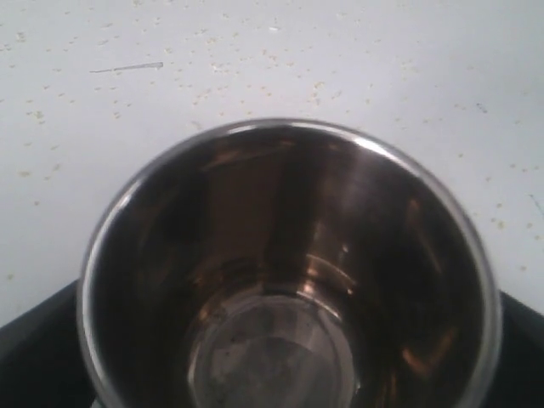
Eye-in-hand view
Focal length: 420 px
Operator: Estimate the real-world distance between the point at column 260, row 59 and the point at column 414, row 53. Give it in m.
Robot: 0.091 m
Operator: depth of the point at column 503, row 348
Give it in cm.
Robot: 8.8 cm
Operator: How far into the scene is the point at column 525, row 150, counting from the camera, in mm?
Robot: 201 mm
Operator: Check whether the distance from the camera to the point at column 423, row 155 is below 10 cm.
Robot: no
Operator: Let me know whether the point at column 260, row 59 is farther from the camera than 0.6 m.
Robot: no
